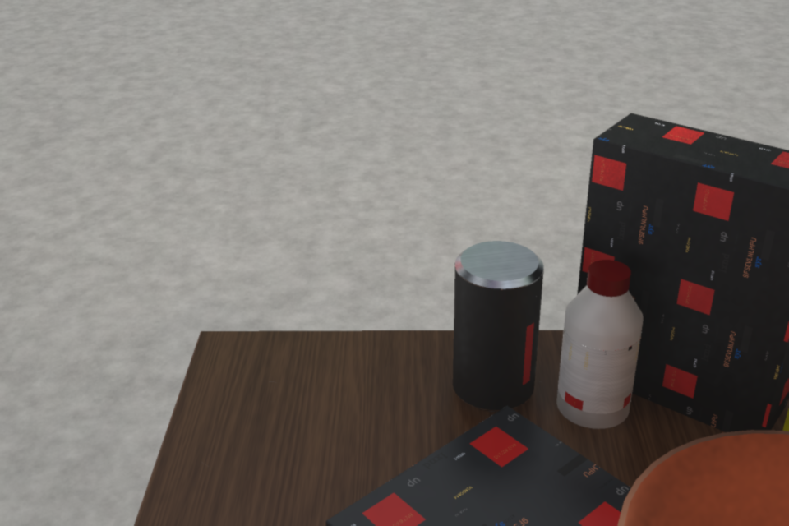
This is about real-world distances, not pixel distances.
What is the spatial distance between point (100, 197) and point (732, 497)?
265.1 cm

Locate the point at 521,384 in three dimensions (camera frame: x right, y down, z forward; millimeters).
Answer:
(98, 94, 698)

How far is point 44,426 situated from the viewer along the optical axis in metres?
1.966

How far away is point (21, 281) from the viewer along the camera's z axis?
2.476 metres

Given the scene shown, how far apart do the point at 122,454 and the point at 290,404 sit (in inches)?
50.84

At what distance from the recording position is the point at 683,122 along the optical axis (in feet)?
10.980

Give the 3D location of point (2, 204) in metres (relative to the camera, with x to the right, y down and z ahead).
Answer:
(-1.252, -0.187, 2.876)

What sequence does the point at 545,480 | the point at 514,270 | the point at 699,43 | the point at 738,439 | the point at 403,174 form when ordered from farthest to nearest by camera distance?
the point at 699,43 → the point at 403,174 → the point at 514,270 → the point at 545,480 → the point at 738,439

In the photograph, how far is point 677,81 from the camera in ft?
12.196

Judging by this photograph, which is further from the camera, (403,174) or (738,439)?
(403,174)

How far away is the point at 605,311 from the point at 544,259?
74.87 inches

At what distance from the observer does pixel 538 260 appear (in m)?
0.671

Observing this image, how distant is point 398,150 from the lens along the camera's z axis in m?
3.176

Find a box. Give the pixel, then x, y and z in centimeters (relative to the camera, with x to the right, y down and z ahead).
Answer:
[698, 265], at (21.5, 0.1, 63.9)

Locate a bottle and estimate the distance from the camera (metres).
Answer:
(600, 348), 0.653 metres

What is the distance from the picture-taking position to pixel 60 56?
4.140 m

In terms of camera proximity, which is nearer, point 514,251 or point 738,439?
point 738,439

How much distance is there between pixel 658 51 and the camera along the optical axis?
159.57 inches

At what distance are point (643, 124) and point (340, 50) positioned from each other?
3607 millimetres
